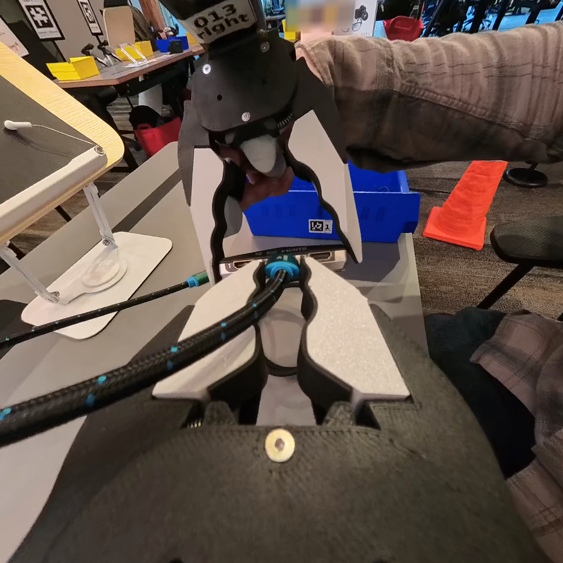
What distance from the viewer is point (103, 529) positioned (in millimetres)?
39

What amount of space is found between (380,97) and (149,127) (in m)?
2.966

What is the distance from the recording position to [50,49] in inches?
97.98

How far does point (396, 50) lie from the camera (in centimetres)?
20.7

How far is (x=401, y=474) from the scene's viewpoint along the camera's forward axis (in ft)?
0.147

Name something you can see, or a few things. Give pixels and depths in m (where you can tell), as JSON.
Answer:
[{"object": "blue bin", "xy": [381, 213], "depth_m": 0.368}, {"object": "braided HDMI cable", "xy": [152, 365]}, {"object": "laptop stand", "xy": [91, 274], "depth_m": 0.419}, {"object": "switch", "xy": [322, 259]}, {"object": "chair", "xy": [530, 240], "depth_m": 0.295}, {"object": "green plug", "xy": [198, 278], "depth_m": 0.193}]

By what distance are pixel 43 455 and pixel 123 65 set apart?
302.4 centimetres

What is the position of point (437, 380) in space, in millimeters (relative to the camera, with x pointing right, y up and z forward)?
(43, -27, 65)

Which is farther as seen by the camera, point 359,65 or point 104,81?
point 104,81

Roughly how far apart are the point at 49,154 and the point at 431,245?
1.566m

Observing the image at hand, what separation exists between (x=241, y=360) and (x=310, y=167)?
0.440ft

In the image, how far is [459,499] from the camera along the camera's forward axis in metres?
0.042

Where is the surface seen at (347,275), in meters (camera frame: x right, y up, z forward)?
(0.107, 0.010, 0.379)

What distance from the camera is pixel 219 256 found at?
179 mm

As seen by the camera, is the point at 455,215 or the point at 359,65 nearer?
the point at 359,65

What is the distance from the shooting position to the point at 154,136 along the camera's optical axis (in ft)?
7.919

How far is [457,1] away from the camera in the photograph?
3.617m

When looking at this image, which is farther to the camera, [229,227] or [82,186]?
[82,186]
